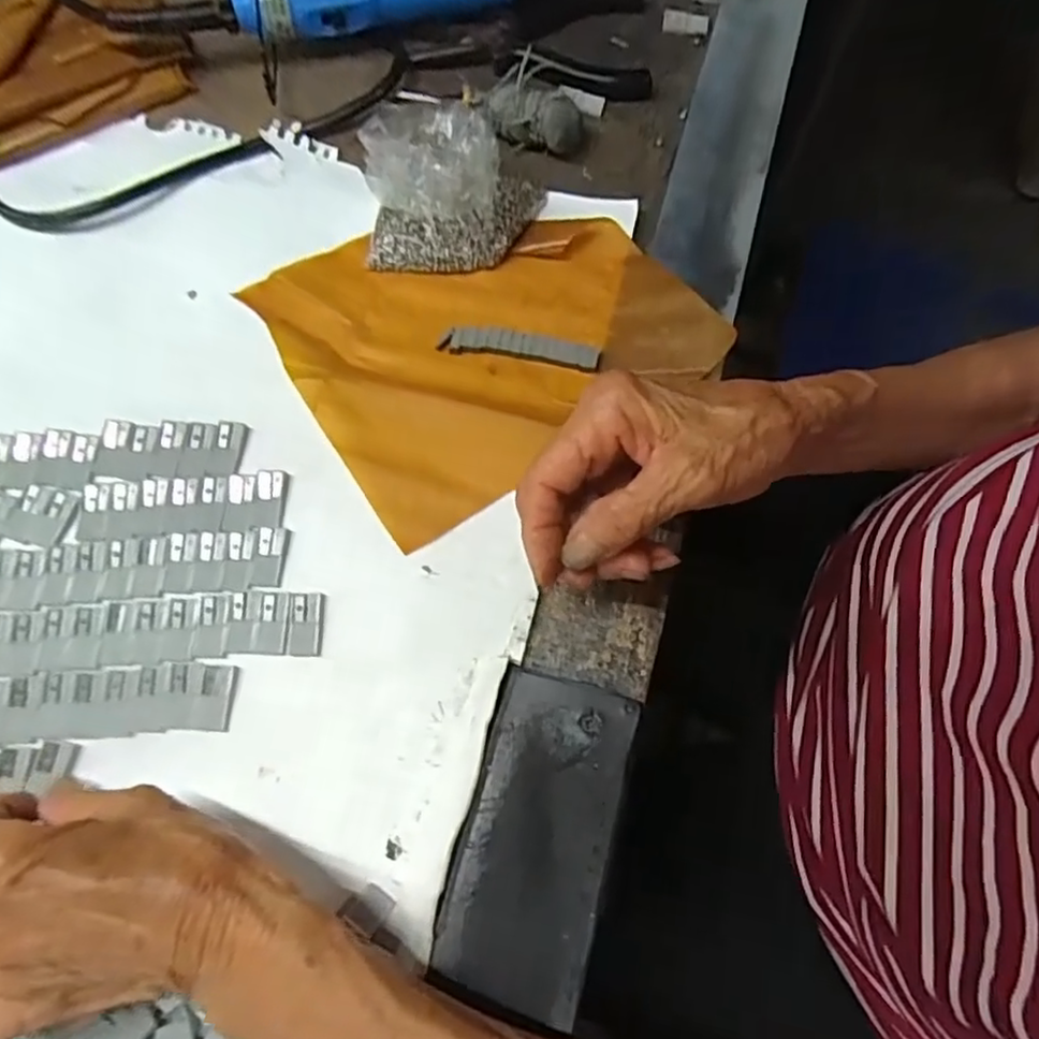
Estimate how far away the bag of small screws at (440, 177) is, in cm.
36.2
